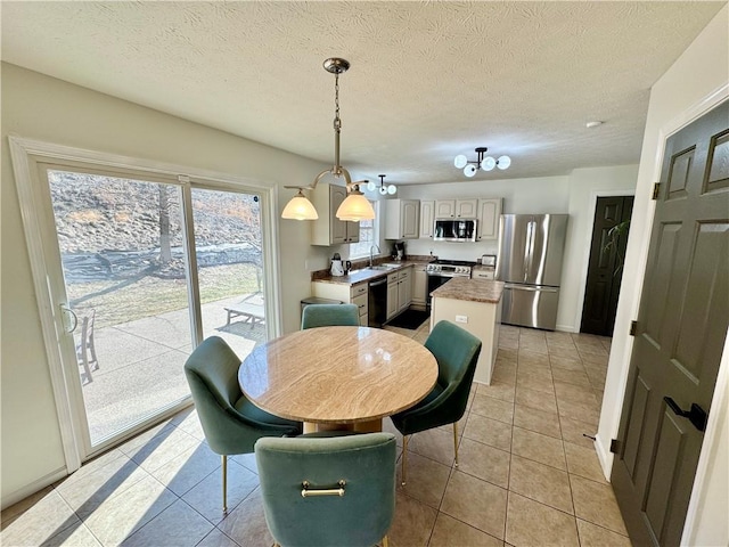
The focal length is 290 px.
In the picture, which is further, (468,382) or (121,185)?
(121,185)

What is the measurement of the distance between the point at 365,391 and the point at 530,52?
1.82 metres

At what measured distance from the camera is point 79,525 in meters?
1.54

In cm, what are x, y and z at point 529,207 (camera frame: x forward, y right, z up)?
(492, 281, 112)

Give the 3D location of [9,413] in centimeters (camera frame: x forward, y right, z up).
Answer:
(162, -200, -79)

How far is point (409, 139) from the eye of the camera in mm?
2816

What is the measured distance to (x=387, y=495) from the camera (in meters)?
1.06

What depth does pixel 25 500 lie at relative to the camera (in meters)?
1.68

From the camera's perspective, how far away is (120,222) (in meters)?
2.08

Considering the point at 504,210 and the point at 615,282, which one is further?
the point at 504,210

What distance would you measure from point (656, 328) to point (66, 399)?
3385 millimetres

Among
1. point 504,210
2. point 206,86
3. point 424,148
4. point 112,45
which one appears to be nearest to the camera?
point 112,45

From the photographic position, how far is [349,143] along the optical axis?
9.63ft

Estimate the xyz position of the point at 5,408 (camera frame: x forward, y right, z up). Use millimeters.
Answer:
(1604, -1999, -751)

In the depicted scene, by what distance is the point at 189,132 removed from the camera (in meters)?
2.36

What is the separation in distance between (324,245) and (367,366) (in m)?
2.44

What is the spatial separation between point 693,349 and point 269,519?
1.71m

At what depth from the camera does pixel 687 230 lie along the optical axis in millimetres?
1211

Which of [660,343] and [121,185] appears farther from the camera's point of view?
[121,185]

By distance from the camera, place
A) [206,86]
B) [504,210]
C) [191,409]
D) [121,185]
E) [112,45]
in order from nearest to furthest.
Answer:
[112,45] → [206,86] → [121,185] → [191,409] → [504,210]

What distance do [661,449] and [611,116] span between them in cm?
224

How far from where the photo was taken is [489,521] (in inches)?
62.0

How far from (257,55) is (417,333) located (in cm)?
379
